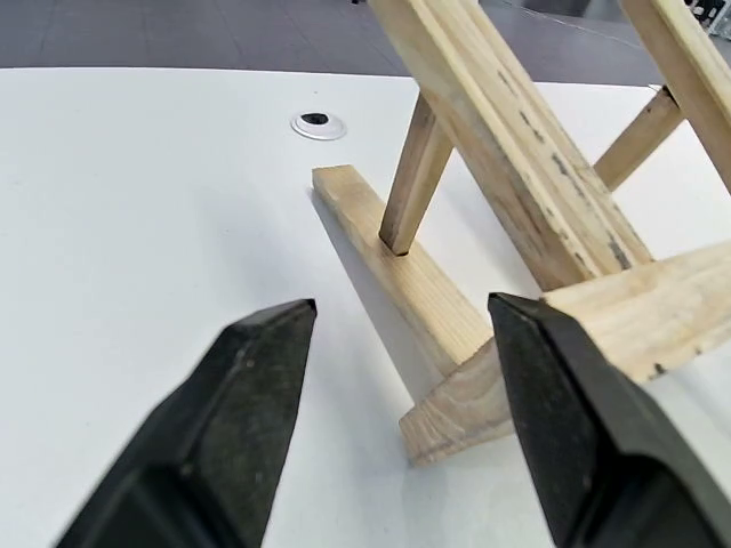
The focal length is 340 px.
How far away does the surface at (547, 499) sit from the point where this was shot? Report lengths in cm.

6.7 cm

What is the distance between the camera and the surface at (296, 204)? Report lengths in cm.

26.4 cm

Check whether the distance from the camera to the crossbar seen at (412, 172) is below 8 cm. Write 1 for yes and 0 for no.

0

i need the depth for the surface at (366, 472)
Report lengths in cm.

15.3 cm

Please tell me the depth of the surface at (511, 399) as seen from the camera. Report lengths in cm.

8.2 cm

